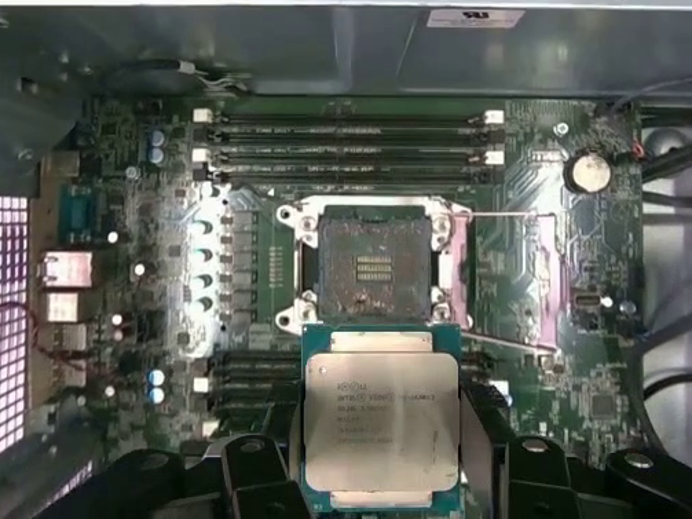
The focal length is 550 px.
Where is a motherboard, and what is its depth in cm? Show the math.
Position in the image: (238, 219)
Endpoints: (50, 275), (642, 280)
Span in the image = sqrt((642 - 50)**2 + (280 - 275)**2) = 592 px
Real span ~ 30.0 cm
Depth = focal length * real span / span in the image = 550 * 30.0 / 592 = 27.9 cm
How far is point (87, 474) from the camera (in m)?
0.27
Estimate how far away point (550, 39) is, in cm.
19.8
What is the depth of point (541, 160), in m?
0.29
